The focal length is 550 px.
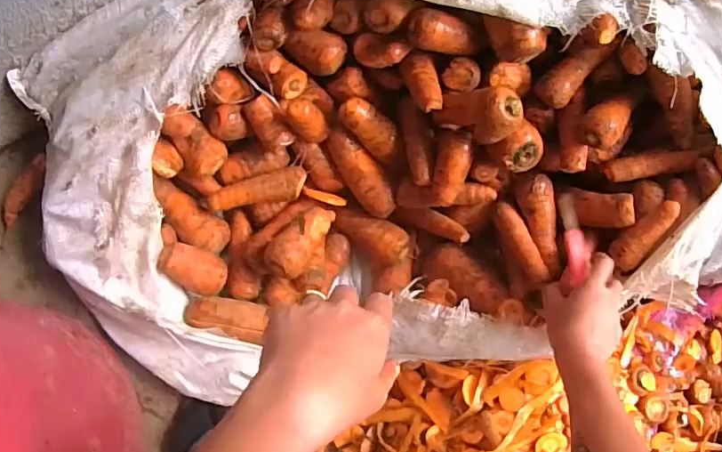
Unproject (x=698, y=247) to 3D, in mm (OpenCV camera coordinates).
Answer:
(415, 6, 587)

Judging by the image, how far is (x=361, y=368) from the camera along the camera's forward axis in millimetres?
294

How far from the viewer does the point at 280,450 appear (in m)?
0.249

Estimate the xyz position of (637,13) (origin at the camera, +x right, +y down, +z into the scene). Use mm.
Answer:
(308, -270, 551)

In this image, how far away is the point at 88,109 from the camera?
59.5cm

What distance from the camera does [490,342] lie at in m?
0.622

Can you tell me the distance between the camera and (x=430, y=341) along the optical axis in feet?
2.038

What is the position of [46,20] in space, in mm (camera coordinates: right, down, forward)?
(-383, -277, 558)

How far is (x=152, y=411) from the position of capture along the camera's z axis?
2.291 ft

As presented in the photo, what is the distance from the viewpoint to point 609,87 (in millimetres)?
636

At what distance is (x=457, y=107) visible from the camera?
0.627 m

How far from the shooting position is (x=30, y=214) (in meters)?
0.739
